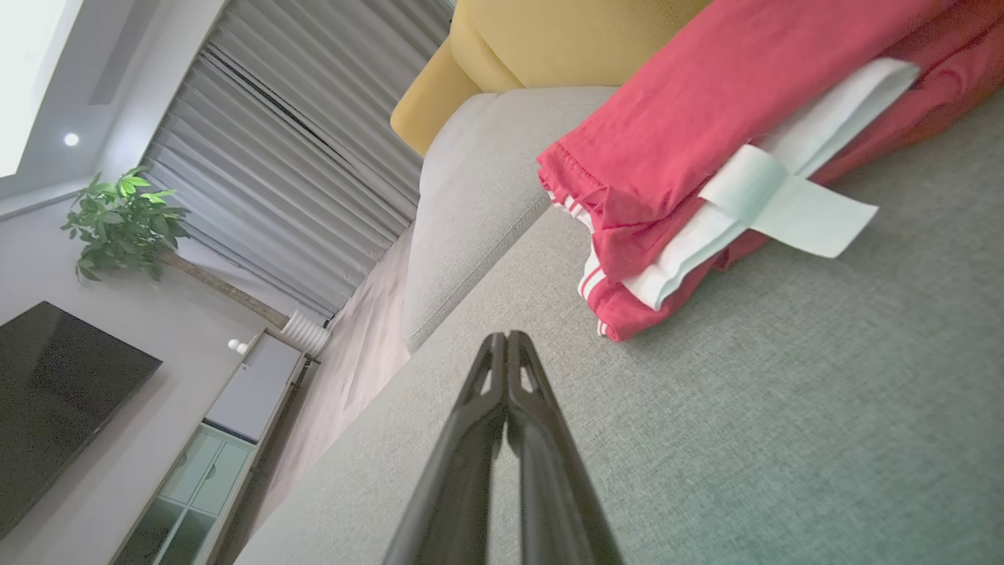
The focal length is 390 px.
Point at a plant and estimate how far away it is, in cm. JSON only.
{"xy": [125, 220], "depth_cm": 250.8}
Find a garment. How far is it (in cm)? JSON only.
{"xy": [705, 133], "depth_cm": 16.5}
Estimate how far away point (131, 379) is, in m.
2.199
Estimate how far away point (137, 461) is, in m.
2.006
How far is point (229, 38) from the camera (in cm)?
283.3
